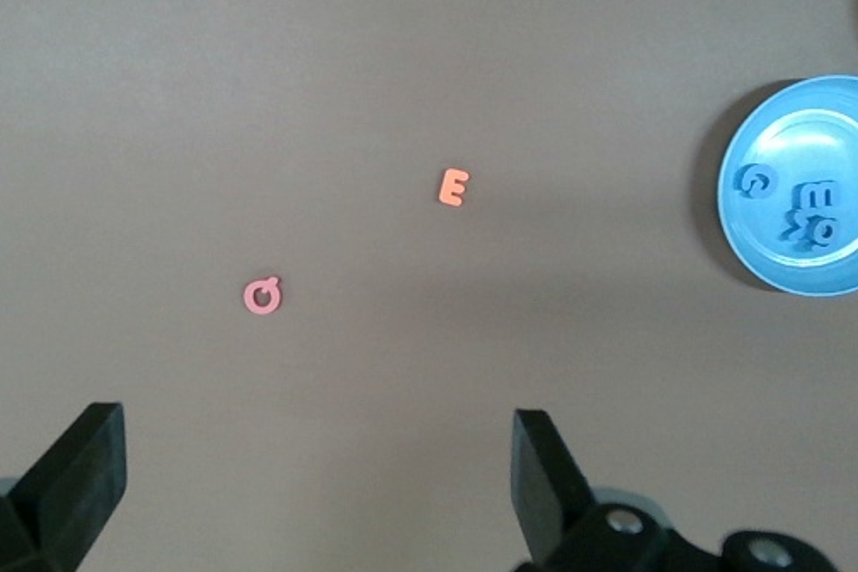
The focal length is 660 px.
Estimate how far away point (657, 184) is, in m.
0.608
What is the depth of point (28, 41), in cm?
59.1
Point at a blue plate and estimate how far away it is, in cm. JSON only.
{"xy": [811, 165], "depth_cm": 60.1}
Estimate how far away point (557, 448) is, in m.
0.130
